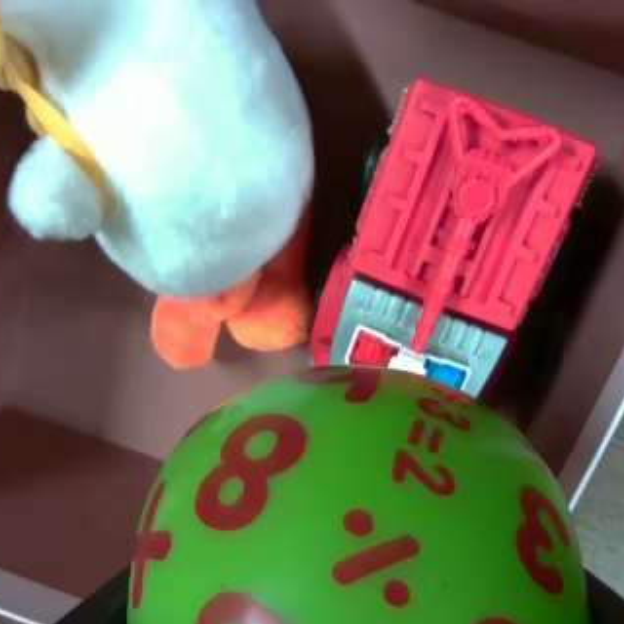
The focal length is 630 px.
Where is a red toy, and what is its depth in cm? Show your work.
Position in the image: (482, 172)
Edges: (361, 214), (538, 288)
Size in pixels = sqrt((538 - 361)^2 + (288 - 214)^2) = 192 px
Real size: about 4.4 cm
Distance = focal length * real size / size in pixels = 630 * 4.4 / 192 = 14.4 cm
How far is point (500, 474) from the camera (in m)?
0.073
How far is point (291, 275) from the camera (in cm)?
20.2
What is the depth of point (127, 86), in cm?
13.7
